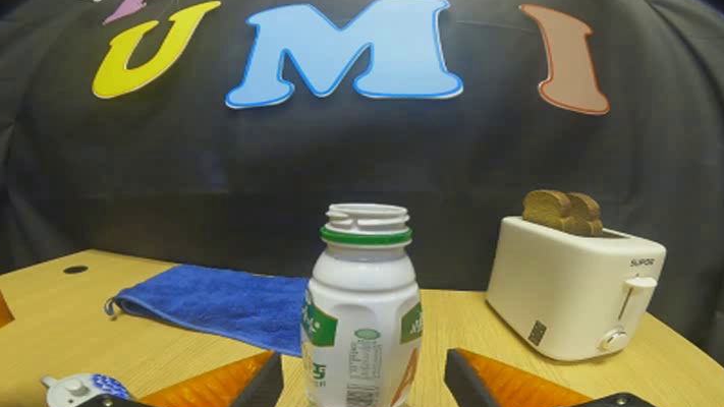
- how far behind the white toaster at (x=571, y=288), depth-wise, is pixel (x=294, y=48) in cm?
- Approximately 18.0 centimetres.
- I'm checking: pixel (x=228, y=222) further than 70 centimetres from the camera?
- no
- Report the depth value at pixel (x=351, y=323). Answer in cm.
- It's about 13.0 centimetres away.
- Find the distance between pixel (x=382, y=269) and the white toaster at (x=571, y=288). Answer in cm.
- That's roughly 21.8 centimetres.
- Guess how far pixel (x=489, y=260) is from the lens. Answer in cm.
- I'd estimate 44.9 centimetres.
